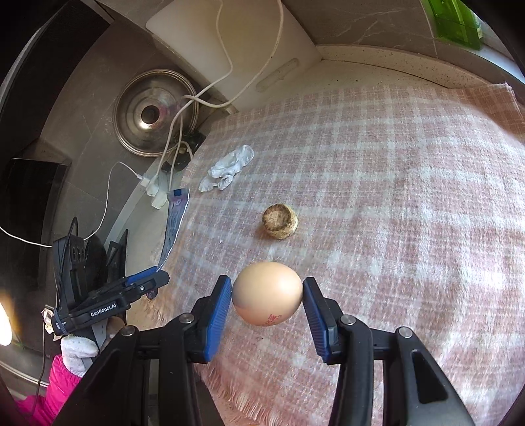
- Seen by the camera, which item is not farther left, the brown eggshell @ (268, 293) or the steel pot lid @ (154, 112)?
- The brown eggshell
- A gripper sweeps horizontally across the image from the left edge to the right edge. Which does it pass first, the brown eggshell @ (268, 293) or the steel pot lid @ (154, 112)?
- The steel pot lid
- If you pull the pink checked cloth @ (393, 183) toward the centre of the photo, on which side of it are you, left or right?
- Left
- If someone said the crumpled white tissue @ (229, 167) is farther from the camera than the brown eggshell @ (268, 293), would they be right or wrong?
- Right
